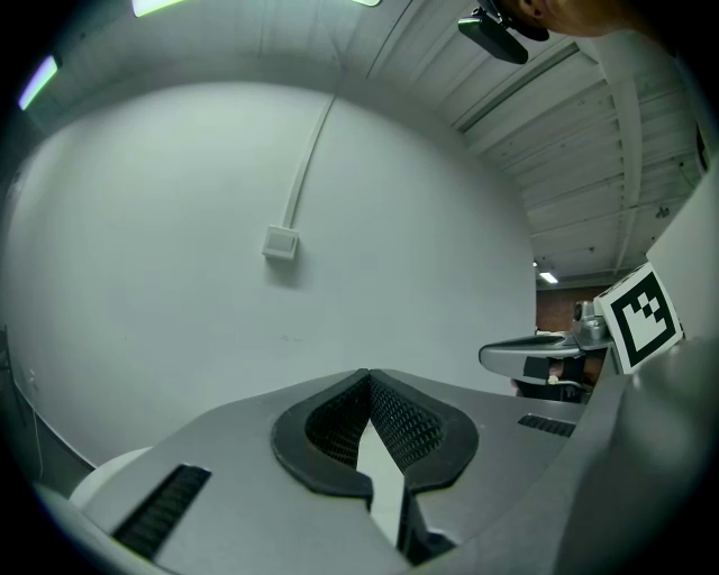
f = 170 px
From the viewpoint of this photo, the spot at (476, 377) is 74.7 centimetres away.
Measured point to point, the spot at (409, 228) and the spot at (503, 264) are 81.9 centimetres apart.
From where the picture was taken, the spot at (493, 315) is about 84.4 centimetres away.
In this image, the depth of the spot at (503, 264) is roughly 94.7 centimetres.
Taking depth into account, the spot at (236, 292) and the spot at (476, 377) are 113.1 centimetres apart.
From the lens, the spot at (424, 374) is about 62.3 centimetres away.
